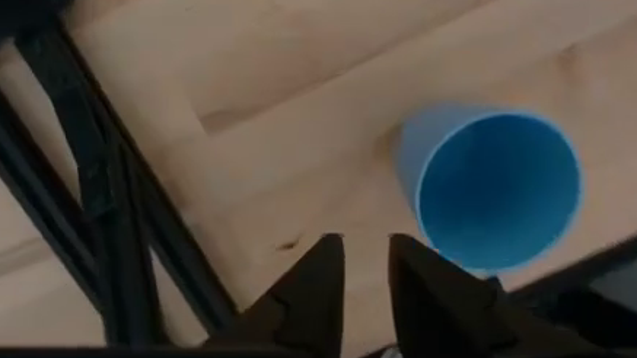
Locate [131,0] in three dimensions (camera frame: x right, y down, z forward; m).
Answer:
(-0.108, -0.103, 0.272)

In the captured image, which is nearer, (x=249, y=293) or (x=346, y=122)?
(x=346, y=122)

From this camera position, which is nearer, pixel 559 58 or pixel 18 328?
pixel 559 58

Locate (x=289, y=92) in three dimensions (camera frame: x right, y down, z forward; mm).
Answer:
(-18, -54, 292)

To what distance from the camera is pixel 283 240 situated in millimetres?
323

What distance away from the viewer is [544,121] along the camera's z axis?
21.2cm

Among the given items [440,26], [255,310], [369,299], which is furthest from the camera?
[369,299]

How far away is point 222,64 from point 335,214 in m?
0.12

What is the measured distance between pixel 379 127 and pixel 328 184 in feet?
0.16

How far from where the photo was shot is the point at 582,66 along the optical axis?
0.973ft

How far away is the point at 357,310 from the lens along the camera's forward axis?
344 millimetres

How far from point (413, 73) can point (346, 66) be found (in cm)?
4.2

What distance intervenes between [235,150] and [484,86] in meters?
0.16

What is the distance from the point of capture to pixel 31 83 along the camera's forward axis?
0.922 feet

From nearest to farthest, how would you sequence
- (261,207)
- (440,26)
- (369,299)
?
(440,26)
(261,207)
(369,299)

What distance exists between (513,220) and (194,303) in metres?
0.21

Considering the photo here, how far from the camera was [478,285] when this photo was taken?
0.249ft

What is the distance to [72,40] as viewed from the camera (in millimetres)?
276

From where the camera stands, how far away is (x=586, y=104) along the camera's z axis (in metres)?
0.30

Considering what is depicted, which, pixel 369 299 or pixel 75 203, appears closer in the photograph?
pixel 75 203

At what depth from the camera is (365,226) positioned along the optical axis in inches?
12.72

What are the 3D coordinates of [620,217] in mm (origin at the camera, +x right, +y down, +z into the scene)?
(216, 28, 333)

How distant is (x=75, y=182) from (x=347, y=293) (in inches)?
7.73
